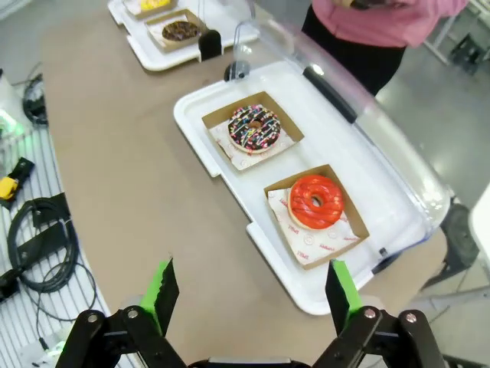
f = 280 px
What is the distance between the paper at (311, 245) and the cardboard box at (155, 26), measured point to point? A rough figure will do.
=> 67 centimeters
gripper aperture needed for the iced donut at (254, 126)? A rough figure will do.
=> 9 centimeters
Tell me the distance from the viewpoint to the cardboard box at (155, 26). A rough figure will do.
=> 64 centimeters
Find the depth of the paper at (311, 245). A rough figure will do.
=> 43 centimeters
